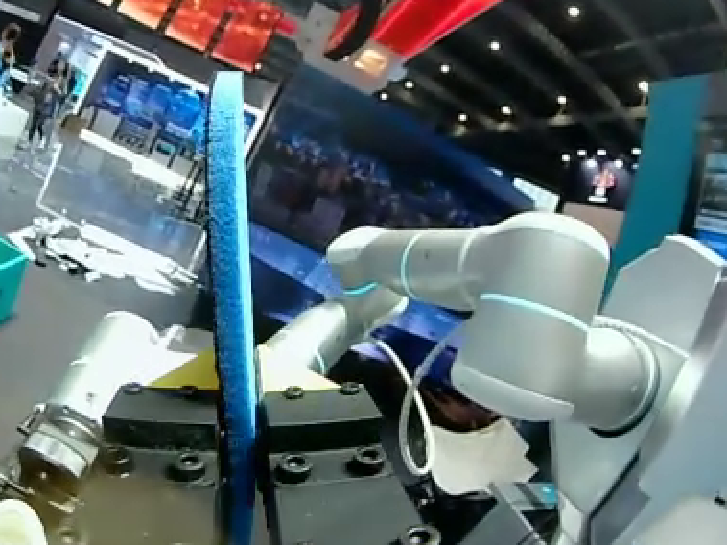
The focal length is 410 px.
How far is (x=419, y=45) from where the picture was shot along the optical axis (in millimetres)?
5616

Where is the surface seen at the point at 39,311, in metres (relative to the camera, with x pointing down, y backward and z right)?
(0.113, -0.641, -0.648)

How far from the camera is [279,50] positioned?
589.1 centimetres

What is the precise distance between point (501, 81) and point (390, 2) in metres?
2.49

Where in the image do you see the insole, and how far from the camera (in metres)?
(229, 221), 0.078 metres

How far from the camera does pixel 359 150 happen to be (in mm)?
2226

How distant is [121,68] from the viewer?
16.292ft

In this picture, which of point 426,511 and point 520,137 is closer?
point 426,511

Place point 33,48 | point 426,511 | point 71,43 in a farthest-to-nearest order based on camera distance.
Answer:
1. point 71,43
2. point 33,48
3. point 426,511

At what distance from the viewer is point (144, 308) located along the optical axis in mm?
2569

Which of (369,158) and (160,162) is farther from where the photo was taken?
(160,162)

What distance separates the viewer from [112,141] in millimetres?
5220

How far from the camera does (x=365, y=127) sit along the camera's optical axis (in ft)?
7.24

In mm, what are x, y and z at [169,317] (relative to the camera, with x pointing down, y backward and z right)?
(361, -2676, -1361)

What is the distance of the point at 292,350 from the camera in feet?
1.85

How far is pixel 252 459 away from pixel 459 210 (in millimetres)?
2531

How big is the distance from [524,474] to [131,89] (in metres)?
6.76

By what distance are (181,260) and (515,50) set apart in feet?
18.91
